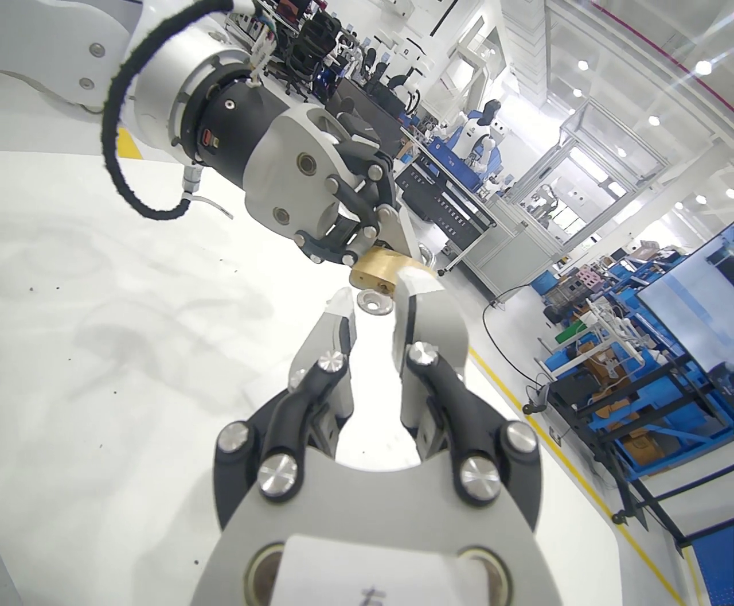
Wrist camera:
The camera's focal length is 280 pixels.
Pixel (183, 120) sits 0.6 ft from the camera.
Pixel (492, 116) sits 10.9 ft from the camera.
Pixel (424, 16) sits 17.4 ft from the camera.
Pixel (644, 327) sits 9.1 ft from the camera.
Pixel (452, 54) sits 17.6 ft from the camera.
